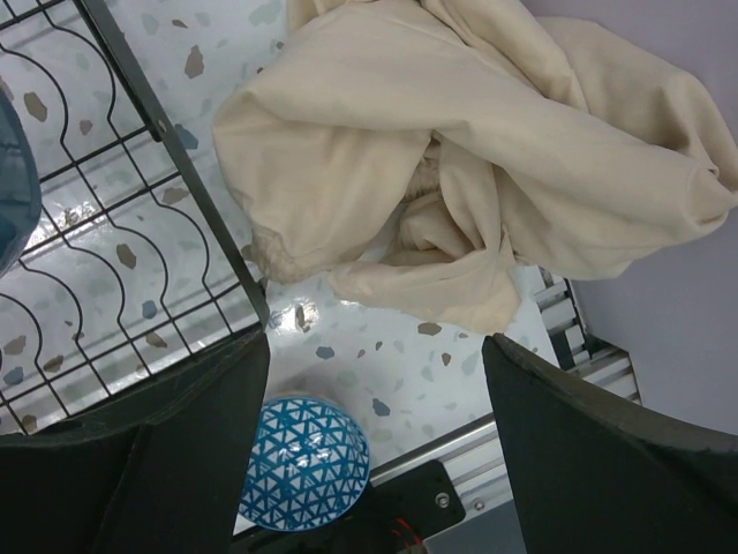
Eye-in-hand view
(1) Is the gap between the fingertips and the rack at pixel (x=115, y=230) smaller than 610 mm?
Solution: Yes.
(2) Does the blue-white patterned bowl at pixel (x=306, y=462) lie left or right of the jaws?
Solution: Left.
(3) How far in the gripper's pointing direction does the blue-white patterned bowl at pixel (x=306, y=462) lie beyond the fingertips in millimetres?
Solution: 52 mm.
